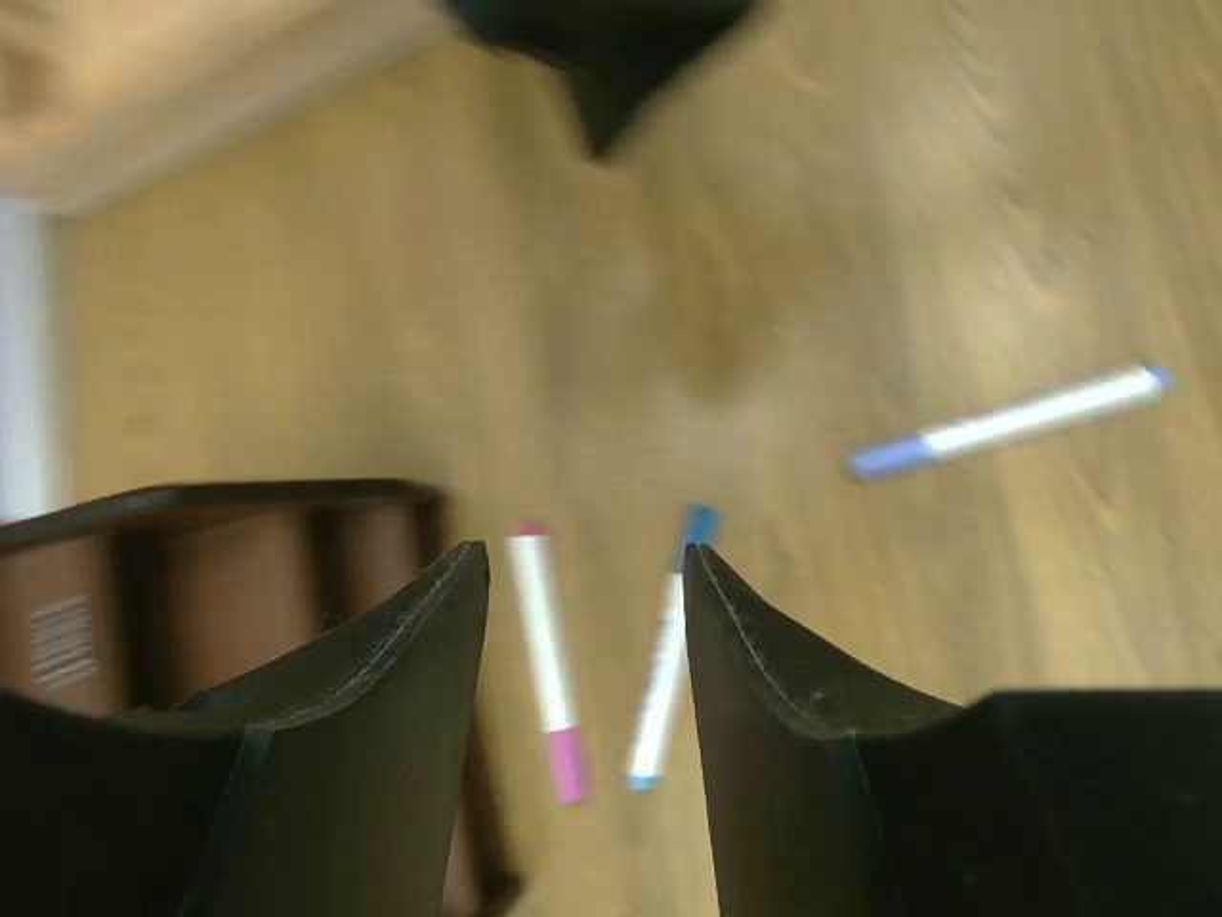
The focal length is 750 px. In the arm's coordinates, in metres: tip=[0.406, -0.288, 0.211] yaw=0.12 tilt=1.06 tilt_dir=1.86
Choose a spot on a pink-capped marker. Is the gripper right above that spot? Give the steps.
Pink-capped marker: pixel (527, 545)
Spot straight below the gripper: (728, 575)
Offset right in the image ~ -0.096 m
Offset up in the image ~ 0.015 m
Image right, in the arm's axes = (cos(yaw), sin(yaw)) = (cos(0.12), sin(0.12)) = (0.993, 0.120)
Image up, in the arm's axes = (-sin(yaw), cos(yaw)) = (-0.120, 0.993)
Move = offset right * image right + offset up * image up = -0.096 * (0.993, 0.120) + 0.015 * (-0.120, 0.993) = (-0.097, 0.003) m
New position = tip + move = (0.406, -0.288) + (-0.097, 0.003) = (0.309, -0.285) m
Length of the move = sqrt((-0.097)**2 + 0.003**2) = 0.097 m
Lined up (within 0.02 m)? 0.097 >= 0.02, so no
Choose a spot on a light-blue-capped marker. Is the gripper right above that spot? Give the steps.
Light-blue-capped marker: pixel (1114, 392)
Spot straight below the gripper: (728, 575)
Offset right in the image ~ 0.161 m
Offset up in the image ~ 0.073 m
Image right, in the arm's axes = (cos(yaw), sin(yaw)) = (cos(0.12), sin(0.12)) = (0.993, 0.120)
Image up, in the arm's axes = (-sin(yaw), cos(yaw)) = (-0.120, 0.993)
Move = offset right * image right + offset up * image up = 0.161 * (0.993, 0.120) + 0.073 * (-0.120, 0.993) = (0.151, 0.092) m
New position = tip + move = (0.406, -0.288) + (0.151, 0.092) = (0.557, -0.196) m
Length of the move = sqrt(0.151**2 + 0.092**2) = 0.177 m
Lined up (within 0.02 m)? 0.177 >= 0.02, so no
